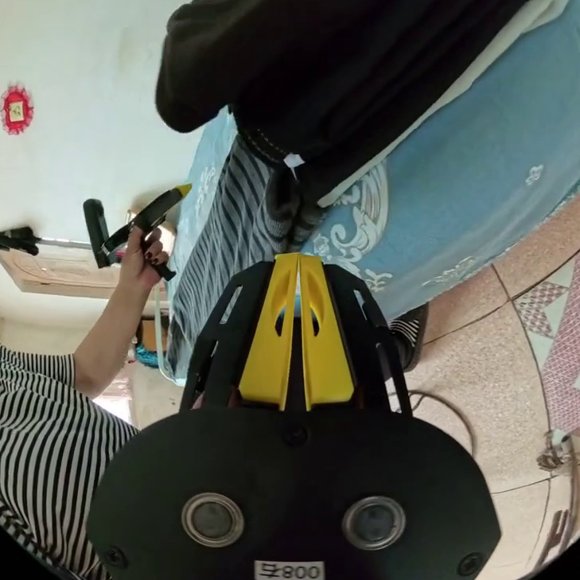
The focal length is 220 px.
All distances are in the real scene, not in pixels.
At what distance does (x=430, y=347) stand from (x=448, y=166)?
23.89 inches

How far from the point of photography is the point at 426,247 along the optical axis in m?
0.17

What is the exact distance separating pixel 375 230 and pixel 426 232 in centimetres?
4.3

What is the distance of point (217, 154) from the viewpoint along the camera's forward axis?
1.678ft

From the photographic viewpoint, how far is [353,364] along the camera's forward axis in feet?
0.23

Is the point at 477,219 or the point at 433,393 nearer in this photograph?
the point at 477,219

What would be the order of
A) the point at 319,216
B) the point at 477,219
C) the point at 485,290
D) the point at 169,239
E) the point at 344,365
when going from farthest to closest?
the point at 169,239 → the point at 485,290 → the point at 319,216 → the point at 477,219 → the point at 344,365

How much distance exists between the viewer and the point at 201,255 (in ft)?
1.53

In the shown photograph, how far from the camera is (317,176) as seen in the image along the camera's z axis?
5.83 inches

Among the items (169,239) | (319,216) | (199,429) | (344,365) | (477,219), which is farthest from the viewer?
(169,239)

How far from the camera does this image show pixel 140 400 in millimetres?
2199

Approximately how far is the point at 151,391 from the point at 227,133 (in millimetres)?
2946

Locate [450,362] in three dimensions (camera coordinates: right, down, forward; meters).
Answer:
(0.448, 0.217, 0.518)

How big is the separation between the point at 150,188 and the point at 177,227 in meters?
0.24

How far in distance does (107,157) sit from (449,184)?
1188mm

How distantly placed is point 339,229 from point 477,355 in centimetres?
56.7

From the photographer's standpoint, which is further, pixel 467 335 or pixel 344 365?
pixel 467 335

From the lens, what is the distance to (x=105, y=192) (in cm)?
81.7

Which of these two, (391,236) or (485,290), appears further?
(485,290)

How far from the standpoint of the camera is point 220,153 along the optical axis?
1.601 feet

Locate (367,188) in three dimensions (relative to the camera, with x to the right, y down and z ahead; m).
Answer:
(0.064, -0.082, 0.164)

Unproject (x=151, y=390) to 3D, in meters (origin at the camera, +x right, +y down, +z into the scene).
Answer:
(-1.701, 1.278, 2.337)

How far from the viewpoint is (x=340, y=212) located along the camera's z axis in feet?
0.62
